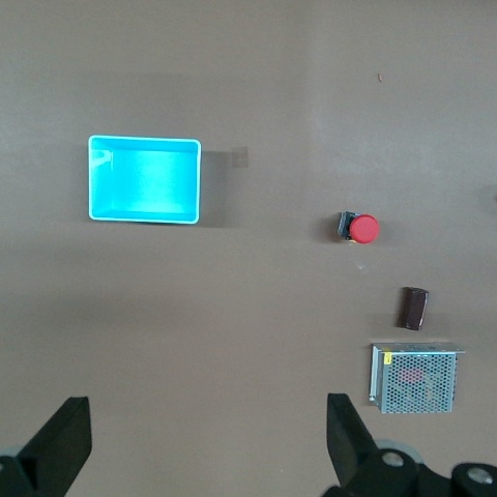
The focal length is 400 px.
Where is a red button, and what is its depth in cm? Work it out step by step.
Location: (364, 228)
Edges: (353, 239), (374, 219)
Span in pixels = √((374 - 353)² + (239 - 219)²) = 29 px
Actual span ≈ 3.8 cm
Depth = focal length · actual span / span in pixels = 400 · 3.8 / 29 = 52.4 cm
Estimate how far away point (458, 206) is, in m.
0.597
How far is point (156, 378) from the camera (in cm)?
63.2
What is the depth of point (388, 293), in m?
0.616
